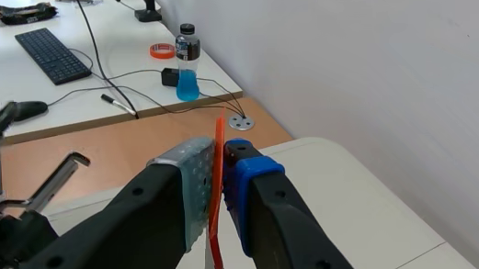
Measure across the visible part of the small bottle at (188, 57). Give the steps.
Physical size ≈ 22.1 cm
Opposite edges: (188, 24), (188, 100)
Apparent size = 100 - 24 = 76 px
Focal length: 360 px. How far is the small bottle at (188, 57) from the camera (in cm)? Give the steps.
Distance = focal length * physical size / apparent size = 360 * 22.1 / 76 = 104.7 cm
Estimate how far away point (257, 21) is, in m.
1.009
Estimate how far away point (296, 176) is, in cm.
56.2
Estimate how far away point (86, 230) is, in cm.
7.3
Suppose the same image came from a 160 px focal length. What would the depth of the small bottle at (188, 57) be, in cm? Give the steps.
Distance = focal length * physical size / apparent size = 160 * 22.1 / 76 = 46.5 cm
